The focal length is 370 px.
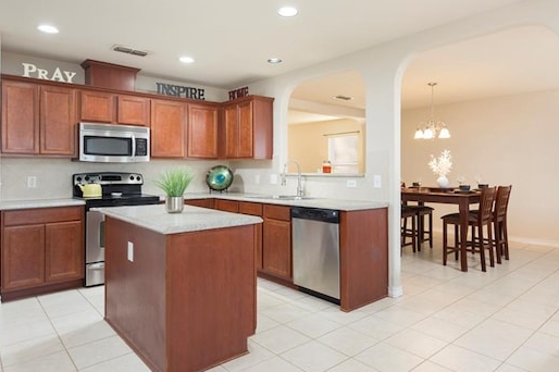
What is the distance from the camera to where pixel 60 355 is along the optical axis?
249 cm

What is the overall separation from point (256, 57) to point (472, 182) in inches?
186

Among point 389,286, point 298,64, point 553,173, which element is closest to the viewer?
point 389,286

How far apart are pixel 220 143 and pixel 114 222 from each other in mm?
2654

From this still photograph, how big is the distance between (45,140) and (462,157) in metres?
6.42

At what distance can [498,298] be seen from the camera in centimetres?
343

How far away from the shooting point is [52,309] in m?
3.33

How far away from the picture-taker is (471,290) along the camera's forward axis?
12.0 feet

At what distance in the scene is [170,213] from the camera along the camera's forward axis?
2.64m

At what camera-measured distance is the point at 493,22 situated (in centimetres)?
278

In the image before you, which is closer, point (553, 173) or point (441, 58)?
point (441, 58)

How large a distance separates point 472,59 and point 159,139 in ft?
12.8

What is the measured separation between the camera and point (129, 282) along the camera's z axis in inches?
103

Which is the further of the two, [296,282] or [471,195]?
[471,195]

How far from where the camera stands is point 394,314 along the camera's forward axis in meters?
3.10

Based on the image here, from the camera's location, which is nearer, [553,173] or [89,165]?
[89,165]

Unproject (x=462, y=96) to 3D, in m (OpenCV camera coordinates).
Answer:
(3.11, -1.52, 6.15)

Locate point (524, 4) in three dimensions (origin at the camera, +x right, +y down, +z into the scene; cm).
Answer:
(178, -132, 259)

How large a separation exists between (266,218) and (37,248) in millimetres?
2210

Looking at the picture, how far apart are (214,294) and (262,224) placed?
186 cm

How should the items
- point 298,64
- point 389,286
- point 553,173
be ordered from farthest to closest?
point 553,173 → point 298,64 → point 389,286

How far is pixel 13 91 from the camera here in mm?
3736

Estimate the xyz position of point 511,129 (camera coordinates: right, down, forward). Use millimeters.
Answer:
(3878, -936, 6049)
